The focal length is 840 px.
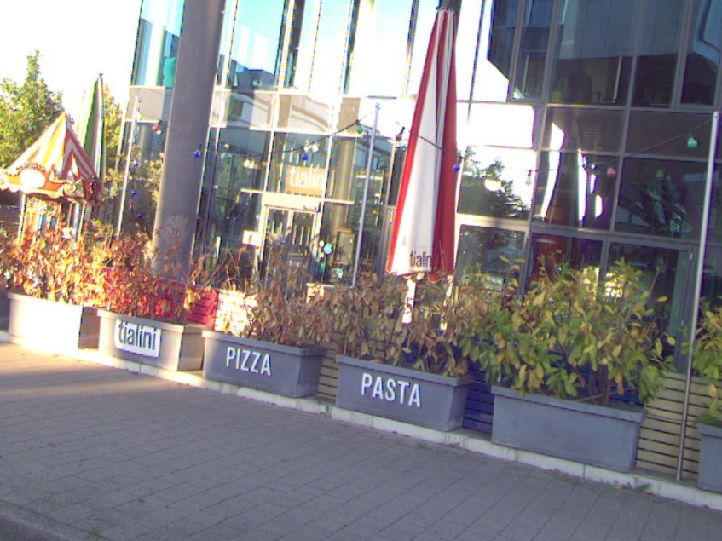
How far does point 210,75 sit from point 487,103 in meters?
5.84

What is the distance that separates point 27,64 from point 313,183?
17.8 meters

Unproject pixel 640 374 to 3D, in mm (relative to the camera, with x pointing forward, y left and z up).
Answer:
(6448, -2002, -722)

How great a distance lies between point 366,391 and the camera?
6891 mm

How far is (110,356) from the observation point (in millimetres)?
7985

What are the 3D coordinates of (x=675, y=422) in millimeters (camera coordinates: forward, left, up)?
(6508, -2259, -1056)

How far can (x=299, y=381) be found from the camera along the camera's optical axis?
23.5ft

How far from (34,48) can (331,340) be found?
27.0 m

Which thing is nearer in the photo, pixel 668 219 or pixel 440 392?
pixel 440 392

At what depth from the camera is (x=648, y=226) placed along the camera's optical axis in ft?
47.4

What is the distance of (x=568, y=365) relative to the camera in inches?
268

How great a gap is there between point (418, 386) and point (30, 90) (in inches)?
1050

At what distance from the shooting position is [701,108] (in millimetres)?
14203

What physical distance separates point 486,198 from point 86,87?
2520 inches

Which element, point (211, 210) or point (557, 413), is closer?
point (557, 413)

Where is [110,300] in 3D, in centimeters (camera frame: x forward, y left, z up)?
(860, 265, -31)

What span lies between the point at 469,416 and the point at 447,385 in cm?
58

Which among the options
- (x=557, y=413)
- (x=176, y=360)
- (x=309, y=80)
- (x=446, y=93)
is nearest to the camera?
(x=557, y=413)

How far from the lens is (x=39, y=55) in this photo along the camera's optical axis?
29981mm

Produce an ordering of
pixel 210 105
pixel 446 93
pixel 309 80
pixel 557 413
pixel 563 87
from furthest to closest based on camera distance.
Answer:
pixel 309 80 > pixel 563 87 > pixel 210 105 > pixel 446 93 > pixel 557 413

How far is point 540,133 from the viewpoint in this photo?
15188 millimetres

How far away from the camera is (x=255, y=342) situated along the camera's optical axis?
25.1ft

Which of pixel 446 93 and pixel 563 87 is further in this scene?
pixel 563 87
